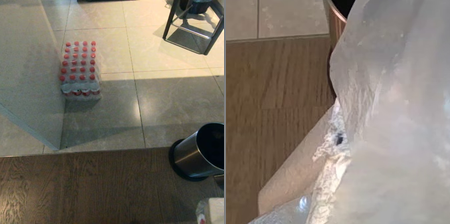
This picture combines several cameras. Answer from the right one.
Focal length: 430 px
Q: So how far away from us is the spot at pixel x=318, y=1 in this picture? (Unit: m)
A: 0.791 m
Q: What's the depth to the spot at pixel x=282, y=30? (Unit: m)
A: 0.785 m
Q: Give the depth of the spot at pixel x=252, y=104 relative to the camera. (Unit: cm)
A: 74.7 cm
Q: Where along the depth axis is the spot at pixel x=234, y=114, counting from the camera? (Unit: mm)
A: 742 mm
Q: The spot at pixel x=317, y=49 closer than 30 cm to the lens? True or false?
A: False
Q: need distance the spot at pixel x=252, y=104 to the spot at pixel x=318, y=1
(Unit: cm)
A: 22.4 cm
